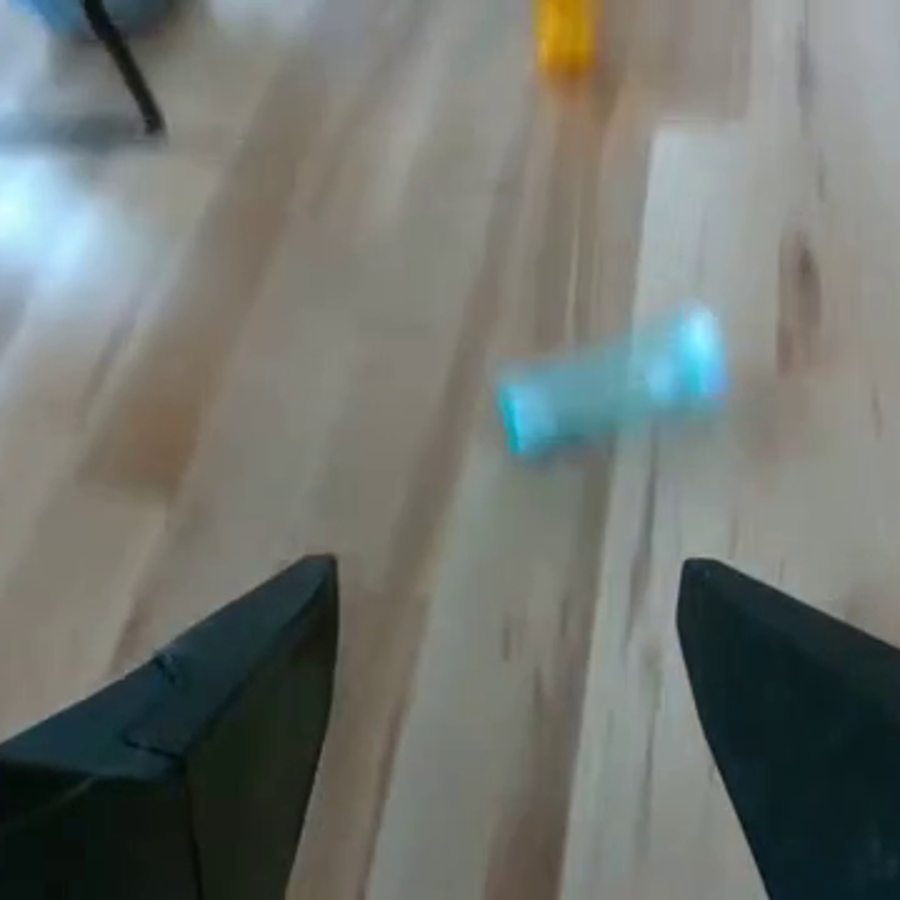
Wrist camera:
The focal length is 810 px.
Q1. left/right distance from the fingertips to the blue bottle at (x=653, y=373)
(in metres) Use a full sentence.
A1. Seen from the wrist camera, the blue bottle at (x=653, y=373) is offset from the fingertips by 0.046 m right.

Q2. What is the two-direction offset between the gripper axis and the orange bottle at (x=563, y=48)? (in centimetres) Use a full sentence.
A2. The alignment correction needed for the orange bottle at (x=563, y=48) in the gripper's frame is 3.3 cm right and 9.8 cm up.

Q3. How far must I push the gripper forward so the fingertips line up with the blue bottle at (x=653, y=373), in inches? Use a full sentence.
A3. The remaining forward travel before the fingers are even with the blue bottle at (x=653, y=373) is 4.9 in.

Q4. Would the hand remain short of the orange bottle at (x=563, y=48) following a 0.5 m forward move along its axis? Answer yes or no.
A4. no

